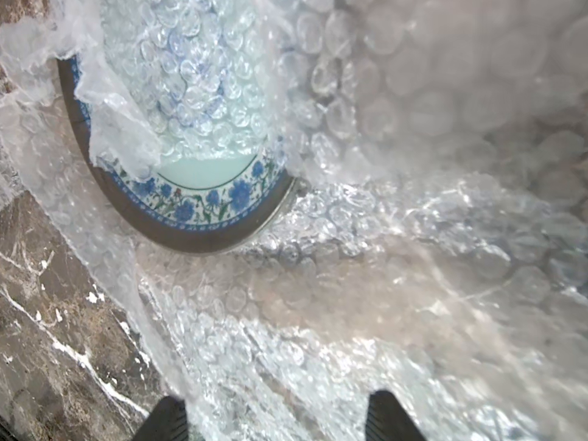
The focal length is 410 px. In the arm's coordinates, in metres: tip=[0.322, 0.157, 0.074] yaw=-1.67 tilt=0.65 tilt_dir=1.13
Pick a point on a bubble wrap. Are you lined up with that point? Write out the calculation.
Bubble wrap: at (325, 326)
Spot straight below the gripper: (384, 294)
Gap right in the picture ≈ -0.022 m
Gap up in the picture ≈ -0.020 m
Picture right, in the arm's axes = (cos(yaw), sin(yaw)) = (cos(-1.67), sin(-1.67)) = (-0.099, -0.995)
Picture up, in the arm's axes = (-sin(yaw), cos(yaw)) = (0.995, -0.099)
Move = gap right × picture right + gap up × picture up = -0.022 × (-0.099, -0.995) + (-0.020) × (0.995, -0.099) = (-0.018, 0.024) m
New position = tip + move = (0.322, 0.157) + (-0.018, 0.024) = (0.304, 0.181) m
Length of the move = √((-0.018)² + 0.024²) = 0.030 m
Lined up (within 0.02 m)? 0.030 ≥ 0.02, so no
